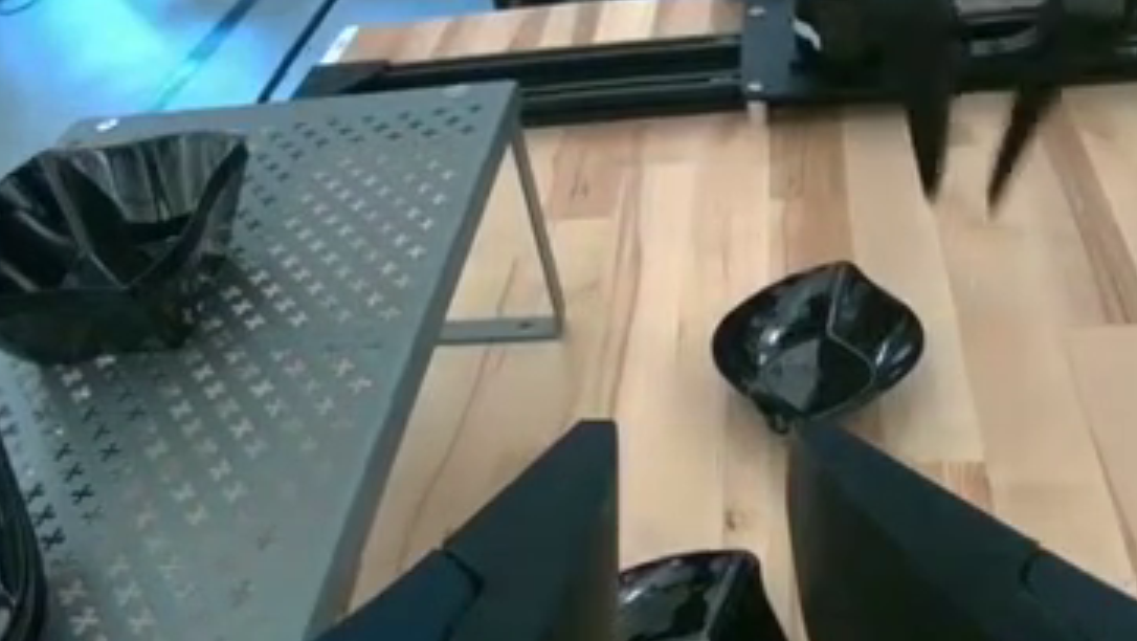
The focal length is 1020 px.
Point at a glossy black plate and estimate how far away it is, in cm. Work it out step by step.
Location: (821, 337)
Opposite edges: (739, 388), (901, 298)
Apparent span = √((901 − 739)² + (388 − 298)²) = 185 px
True span ≈ 8.6 cm
Depth = focal length × true span / apparent span = 1020 × 8.6 / 185 = 47.4 cm
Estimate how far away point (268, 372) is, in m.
0.314
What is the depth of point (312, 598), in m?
0.245
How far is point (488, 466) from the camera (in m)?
0.455
